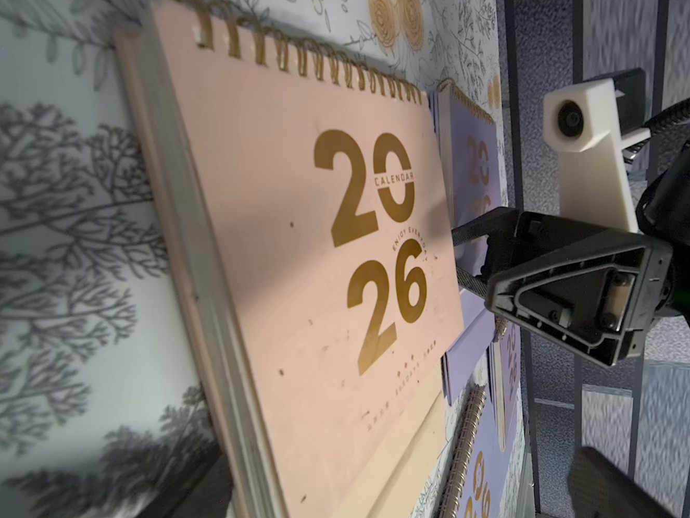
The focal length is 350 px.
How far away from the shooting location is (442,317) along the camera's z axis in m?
0.196

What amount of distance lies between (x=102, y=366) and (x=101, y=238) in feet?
0.083

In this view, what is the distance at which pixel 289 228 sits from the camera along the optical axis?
0.338ft

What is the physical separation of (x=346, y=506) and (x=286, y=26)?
0.175 metres

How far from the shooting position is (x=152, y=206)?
0.091 meters

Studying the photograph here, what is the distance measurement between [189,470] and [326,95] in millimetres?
111

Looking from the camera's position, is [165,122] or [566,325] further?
[566,325]

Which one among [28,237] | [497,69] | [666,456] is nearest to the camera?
[28,237]

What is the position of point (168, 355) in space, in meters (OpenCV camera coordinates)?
(-0.042, 0.022, 0.093)

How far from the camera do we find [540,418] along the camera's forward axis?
0.671 meters

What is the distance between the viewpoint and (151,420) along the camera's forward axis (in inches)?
3.54

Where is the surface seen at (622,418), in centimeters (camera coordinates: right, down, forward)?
(51.3, 27.7, 57.4)

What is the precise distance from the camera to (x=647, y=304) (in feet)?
0.521

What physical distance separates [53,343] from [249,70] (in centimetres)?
7.3

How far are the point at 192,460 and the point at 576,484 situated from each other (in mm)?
99

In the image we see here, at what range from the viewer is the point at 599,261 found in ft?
0.534

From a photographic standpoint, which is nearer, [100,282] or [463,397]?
[100,282]

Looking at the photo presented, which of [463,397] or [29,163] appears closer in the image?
[29,163]

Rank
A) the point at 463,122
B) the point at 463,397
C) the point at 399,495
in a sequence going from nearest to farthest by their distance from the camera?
the point at 399,495
the point at 463,122
the point at 463,397

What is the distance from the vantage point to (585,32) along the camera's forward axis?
1.407 feet

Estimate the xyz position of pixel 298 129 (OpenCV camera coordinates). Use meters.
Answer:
(-0.013, -0.037, 0.111)

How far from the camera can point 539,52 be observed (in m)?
0.466
